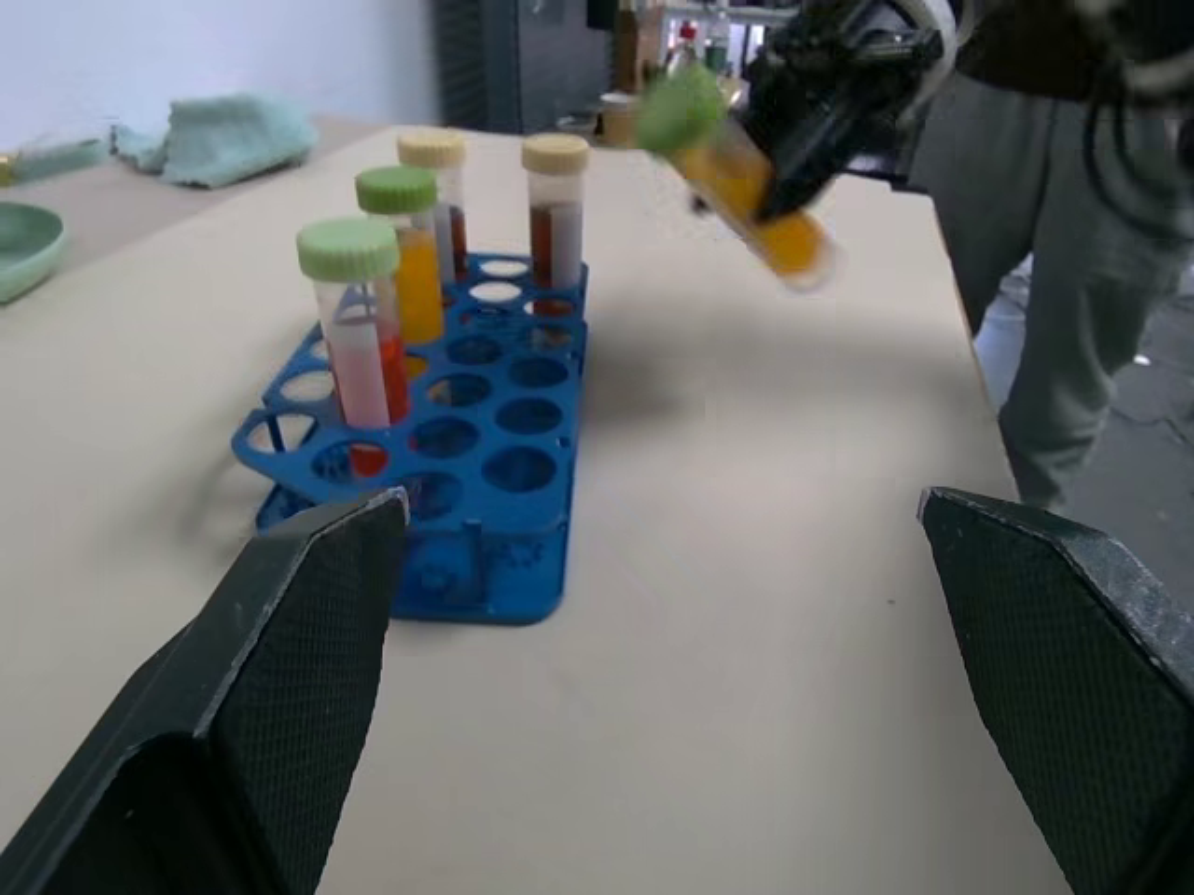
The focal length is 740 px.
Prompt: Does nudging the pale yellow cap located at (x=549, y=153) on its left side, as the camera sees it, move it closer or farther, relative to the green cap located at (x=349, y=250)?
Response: farther

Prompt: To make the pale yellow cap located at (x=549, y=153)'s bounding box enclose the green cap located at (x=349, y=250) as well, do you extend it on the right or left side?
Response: left

